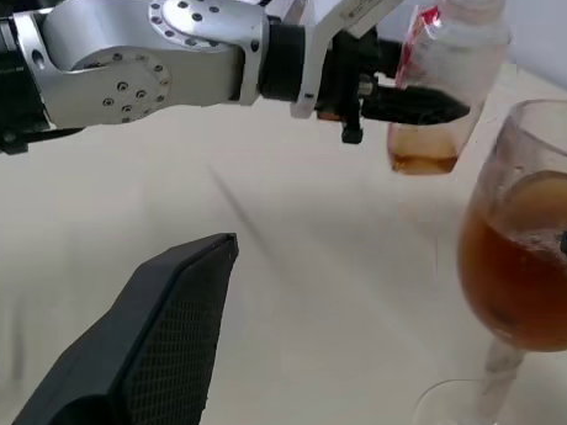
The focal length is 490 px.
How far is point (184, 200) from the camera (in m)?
0.430
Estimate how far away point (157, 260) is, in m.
0.082
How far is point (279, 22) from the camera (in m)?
0.299
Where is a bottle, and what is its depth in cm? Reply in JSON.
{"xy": [459, 38], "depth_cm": 28.8}
